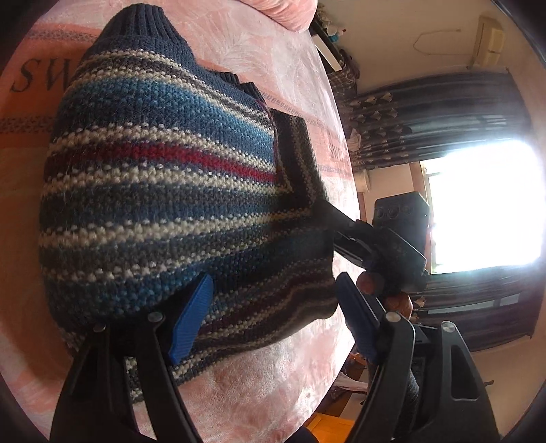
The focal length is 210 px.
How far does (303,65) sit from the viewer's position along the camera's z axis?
428 millimetres

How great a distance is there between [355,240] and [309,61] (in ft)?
1.905

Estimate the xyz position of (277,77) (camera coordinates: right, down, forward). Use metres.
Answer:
(0.007, -0.260, 0.307)

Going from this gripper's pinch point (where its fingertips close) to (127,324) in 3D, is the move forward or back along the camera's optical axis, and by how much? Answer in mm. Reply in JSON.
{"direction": "back", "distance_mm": 62}

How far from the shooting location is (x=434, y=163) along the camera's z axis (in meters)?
1.770

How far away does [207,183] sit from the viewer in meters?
0.114

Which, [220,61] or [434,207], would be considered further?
[434,207]

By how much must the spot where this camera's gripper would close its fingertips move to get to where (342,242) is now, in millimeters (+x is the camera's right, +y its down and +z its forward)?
(65, -17, 60)

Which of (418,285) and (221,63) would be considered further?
(221,63)

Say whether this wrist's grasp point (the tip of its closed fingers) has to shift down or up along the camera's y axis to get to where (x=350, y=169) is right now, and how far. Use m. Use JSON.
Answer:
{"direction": "up", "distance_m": 0.206}

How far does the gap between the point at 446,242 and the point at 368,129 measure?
159.2cm

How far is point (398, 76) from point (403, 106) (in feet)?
1.378

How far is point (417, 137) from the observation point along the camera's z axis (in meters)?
1.701

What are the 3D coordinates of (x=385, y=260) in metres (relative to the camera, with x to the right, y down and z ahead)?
(0.103, 0.034, 0.173)

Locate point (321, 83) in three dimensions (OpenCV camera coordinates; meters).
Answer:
(0.144, -0.426, 0.523)

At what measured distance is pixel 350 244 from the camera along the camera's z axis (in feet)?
0.615

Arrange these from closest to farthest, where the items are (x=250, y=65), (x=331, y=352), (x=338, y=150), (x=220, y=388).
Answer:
(x=220, y=388)
(x=250, y=65)
(x=331, y=352)
(x=338, y=150)

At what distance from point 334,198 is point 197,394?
0.431 m

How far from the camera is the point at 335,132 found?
0.543 meters

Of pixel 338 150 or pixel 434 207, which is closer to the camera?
pixel 338 150

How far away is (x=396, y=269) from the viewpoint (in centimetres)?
16.8

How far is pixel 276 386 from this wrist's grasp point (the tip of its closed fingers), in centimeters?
19.5

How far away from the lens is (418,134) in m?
1.696

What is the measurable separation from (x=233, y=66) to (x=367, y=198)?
226.9cm

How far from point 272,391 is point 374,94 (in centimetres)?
266.9

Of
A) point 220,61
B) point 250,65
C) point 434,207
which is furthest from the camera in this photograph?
point 434,207

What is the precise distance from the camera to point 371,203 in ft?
7.148
